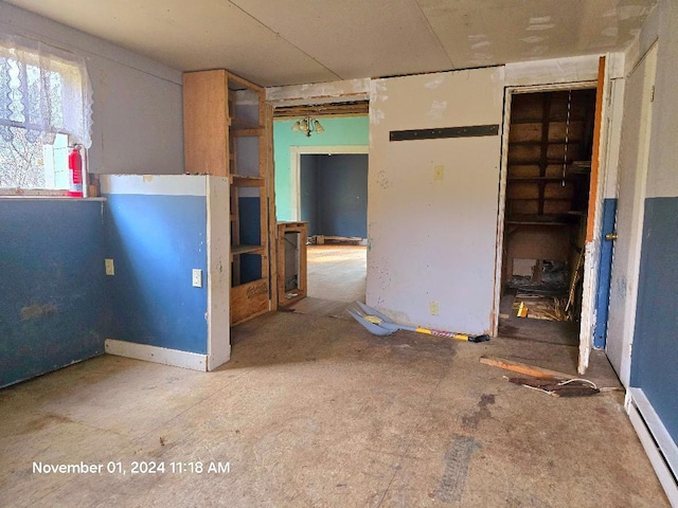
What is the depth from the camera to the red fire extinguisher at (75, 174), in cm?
295.7
